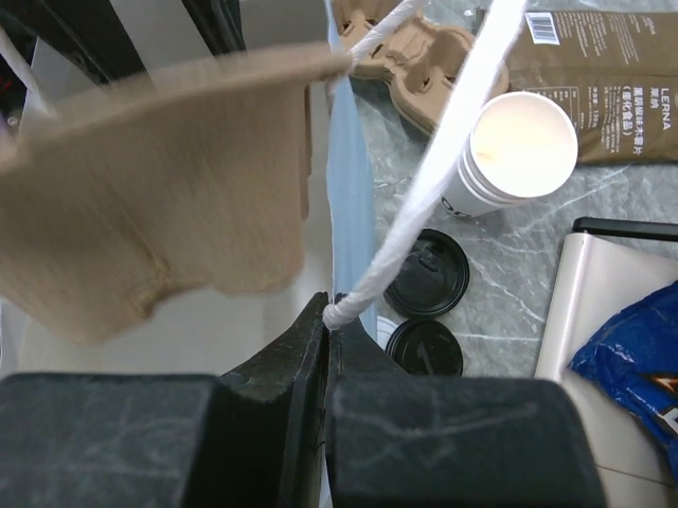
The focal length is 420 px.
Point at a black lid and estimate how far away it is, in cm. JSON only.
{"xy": [429, 285], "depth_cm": 44.7}
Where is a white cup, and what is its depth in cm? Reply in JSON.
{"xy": [519, 158], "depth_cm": 33.1}
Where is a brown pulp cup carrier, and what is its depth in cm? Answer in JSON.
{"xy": [417, 60], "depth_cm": 42.0}
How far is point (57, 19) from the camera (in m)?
0.115
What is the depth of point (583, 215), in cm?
47.7
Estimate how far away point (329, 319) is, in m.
0.114
